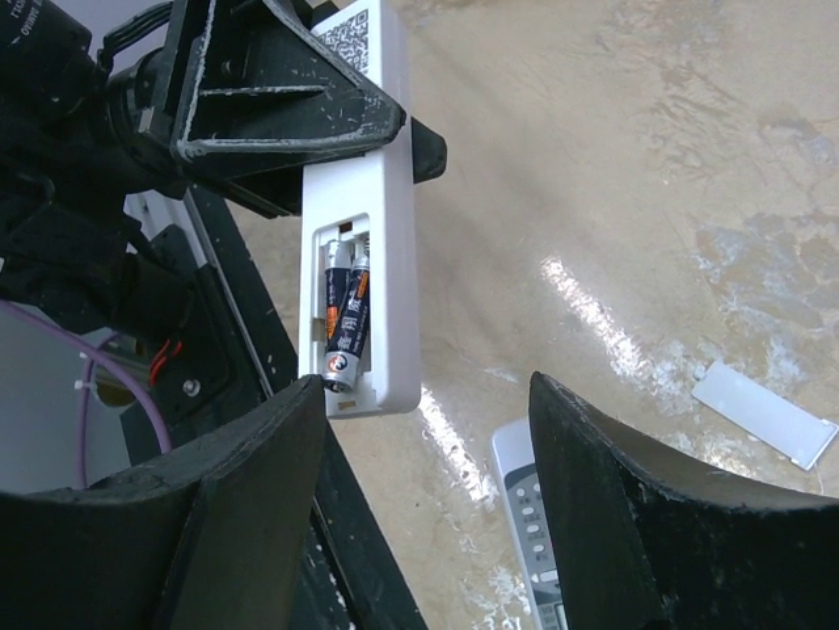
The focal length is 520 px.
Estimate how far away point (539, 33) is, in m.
0.412
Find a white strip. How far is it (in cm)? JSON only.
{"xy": [793, 432], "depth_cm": 25.2}
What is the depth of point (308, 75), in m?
0.178
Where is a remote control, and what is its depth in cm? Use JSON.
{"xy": [511, 440], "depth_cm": 29.4}
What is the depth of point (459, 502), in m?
0.306
